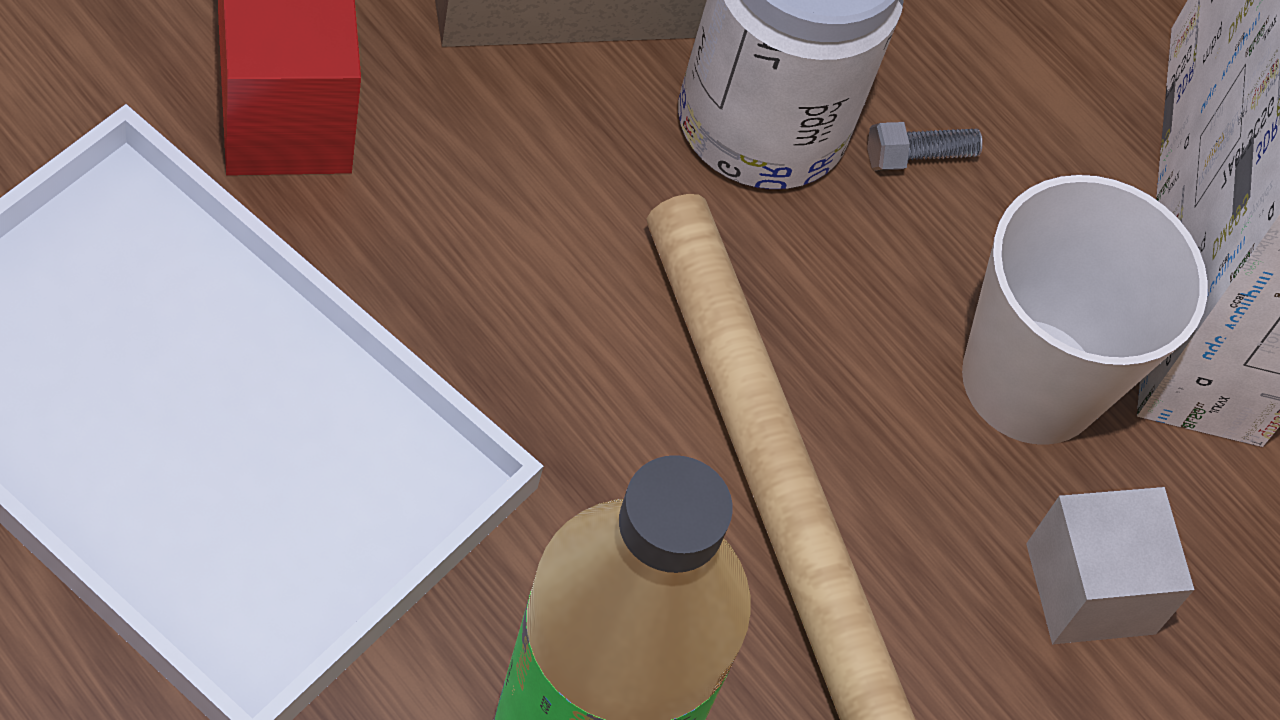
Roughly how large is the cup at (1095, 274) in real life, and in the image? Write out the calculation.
Real span: about 10.5 cm
Opposite edges: (965, 389), (1168, 210)
Span in the image = sqrt((1168 - 965)^2 + (389 - 210)^2) = 271 px
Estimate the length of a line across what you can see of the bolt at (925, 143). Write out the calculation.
Real span: about 4.7 cm
Opposite edges: (867, 147), (981, 141)
Span in the image = sqrt((981 - 867)^2 + (147 - 141)^2) = 114 px
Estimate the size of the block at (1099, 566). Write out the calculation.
Real span: about 5.6 cm
Opposite edges: (1037, 583), (1181, 546)
Span in the image = sqrt((1181 - 1037)^2 + (583 - 546)^2) = 149 px
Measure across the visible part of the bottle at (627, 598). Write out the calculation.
Real span: about 6.5 cm
Opposite edges: (536, 572), (746, 632)
Span in the image = sqrt((746 - 536)^2 + (632 - 572)^2) = 218 px
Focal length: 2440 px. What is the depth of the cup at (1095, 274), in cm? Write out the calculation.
Distance = focal length * real span / span in the image = 2440 * 10.5 / 271 = 94.5 cm
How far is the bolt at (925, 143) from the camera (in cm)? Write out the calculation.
Distance = focal length * real span / span in the image = 2440 * 4.7 / 114 = 100.6 cm
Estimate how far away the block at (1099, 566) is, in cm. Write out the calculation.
Distance = focal length * real span / span in the image = 2440 * 5.6 / 149 = 91.7 cm
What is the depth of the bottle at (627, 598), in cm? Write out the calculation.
Distance = focal length * real span / span in the image = 2440 * 6.5 / 218 = 72.8 cm
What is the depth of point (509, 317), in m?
0.94
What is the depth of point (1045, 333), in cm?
86.9
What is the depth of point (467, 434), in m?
0.90
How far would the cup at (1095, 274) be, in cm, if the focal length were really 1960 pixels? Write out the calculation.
Distance = focal length * real span / span in the image = 1960 * 10.5 / 271 = 75.9 cm
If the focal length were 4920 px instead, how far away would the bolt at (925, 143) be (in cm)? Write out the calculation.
Distance = focal length * real span / span in the image = 4920 * 4.7 / 114 = 202.8 cm
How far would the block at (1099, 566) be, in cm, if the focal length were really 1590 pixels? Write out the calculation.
Distance = focal length * real span / span in the image = 1590 * 5.6 / 149 = 59.8 cm
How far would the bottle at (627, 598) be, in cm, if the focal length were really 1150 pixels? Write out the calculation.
Distance = focal length * real span / span in the image = 1150 * 6.5 / 218 = 34.3 cm
